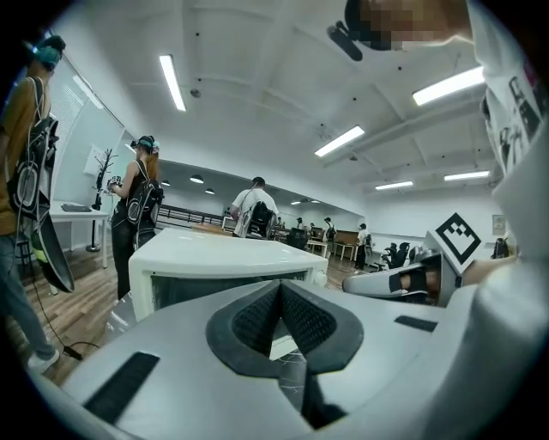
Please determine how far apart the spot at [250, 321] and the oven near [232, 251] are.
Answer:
0.20 m
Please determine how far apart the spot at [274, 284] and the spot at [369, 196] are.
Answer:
6.84 m
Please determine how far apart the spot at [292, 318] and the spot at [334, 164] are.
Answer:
4.61 m
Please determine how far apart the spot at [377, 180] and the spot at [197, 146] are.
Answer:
6.05 m
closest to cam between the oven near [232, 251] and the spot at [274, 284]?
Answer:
the spot at [274, 284]
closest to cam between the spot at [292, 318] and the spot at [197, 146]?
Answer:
the spot at [292, 318]
